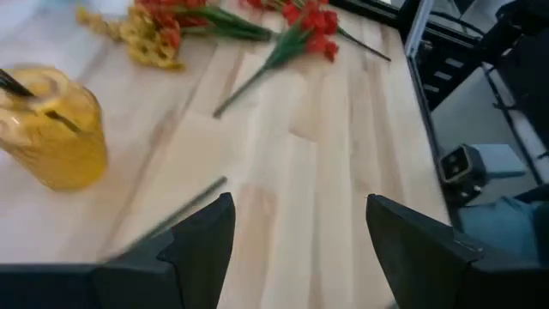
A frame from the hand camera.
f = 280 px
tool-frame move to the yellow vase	17.1 cm left, 0.1 cm up, 9.2 cm forward
